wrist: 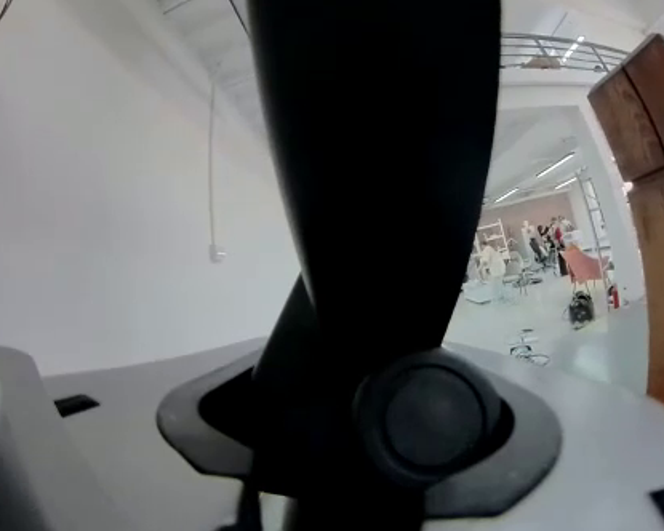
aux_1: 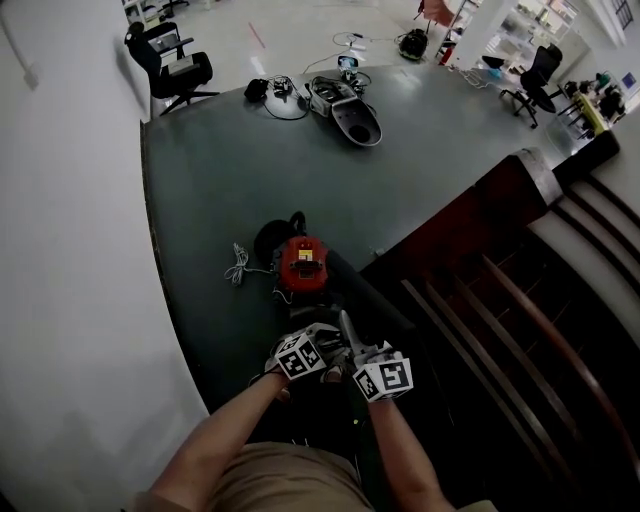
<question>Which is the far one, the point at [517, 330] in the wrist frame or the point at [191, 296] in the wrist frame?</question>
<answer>The point at [517, 330] in the wrist frame</answer>
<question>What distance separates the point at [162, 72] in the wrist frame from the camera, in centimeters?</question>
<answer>Approximately 88 centimetres</answer>
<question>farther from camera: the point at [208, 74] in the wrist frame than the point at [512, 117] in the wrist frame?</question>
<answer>No</answer>
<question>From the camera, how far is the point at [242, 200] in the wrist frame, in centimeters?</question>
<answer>Approximately 171 centimetres</answer>
